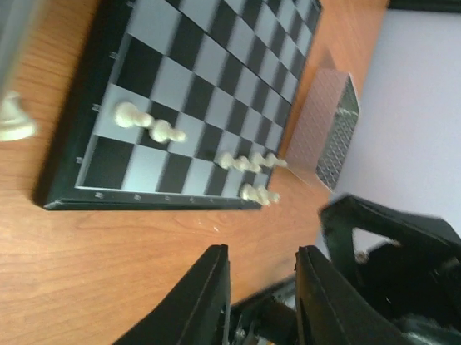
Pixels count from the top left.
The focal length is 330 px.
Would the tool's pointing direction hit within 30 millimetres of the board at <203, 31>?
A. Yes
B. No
B. No
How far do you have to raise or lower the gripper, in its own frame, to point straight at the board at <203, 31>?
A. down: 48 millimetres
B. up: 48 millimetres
B. up: 48 millimetres
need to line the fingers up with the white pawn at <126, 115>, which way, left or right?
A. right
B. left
B. left
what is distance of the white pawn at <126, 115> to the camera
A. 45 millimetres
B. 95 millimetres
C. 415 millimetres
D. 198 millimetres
D. 198 millimetres
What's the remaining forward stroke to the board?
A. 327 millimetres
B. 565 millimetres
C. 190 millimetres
C. 190 millimetres
